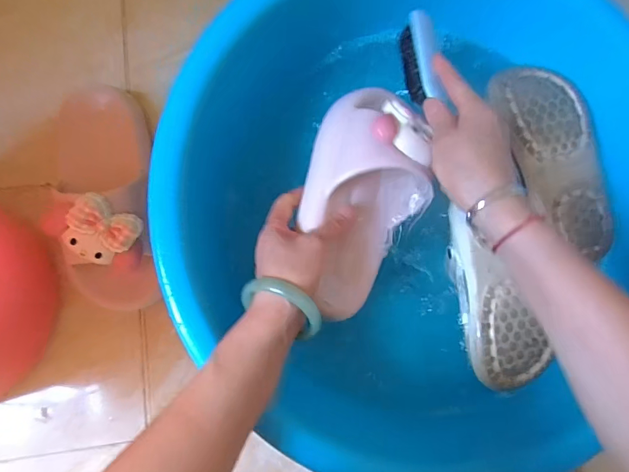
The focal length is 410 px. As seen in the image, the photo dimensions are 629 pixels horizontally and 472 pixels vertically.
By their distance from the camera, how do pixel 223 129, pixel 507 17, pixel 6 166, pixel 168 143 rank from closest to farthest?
pixel 168 143 → pixel 223 129 → pixel 507 17 → pixel 6 166

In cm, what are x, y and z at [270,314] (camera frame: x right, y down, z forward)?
(-3.1, 5.7, 29.7)

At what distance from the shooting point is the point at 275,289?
31.2 centimetres

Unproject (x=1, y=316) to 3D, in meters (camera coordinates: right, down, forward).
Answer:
(-0.283, 0.074, 0.393)

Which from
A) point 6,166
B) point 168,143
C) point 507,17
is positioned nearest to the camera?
point 168,143

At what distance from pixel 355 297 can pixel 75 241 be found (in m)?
0.27

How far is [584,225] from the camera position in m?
0.42

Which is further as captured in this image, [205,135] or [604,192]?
[604,192]

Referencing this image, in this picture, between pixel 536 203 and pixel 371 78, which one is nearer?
pixel 536 203

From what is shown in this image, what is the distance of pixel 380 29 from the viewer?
0.46 metres

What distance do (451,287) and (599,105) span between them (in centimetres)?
24.8

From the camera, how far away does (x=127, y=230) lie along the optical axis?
403mm

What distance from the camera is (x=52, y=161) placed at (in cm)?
49.1

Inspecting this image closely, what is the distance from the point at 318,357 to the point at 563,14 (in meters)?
0.43

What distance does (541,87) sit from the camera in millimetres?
412

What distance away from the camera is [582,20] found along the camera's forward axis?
39.8cm

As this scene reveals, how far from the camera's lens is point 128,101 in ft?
1.63

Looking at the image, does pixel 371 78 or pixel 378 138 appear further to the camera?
pixel 371 78

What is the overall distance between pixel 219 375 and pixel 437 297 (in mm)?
250

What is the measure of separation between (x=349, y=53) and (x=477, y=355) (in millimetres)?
357

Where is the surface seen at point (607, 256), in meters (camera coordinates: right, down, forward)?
(0.314, 0.022, 0.413)

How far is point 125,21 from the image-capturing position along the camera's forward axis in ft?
1.73

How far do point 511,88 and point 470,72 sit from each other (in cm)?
6.2
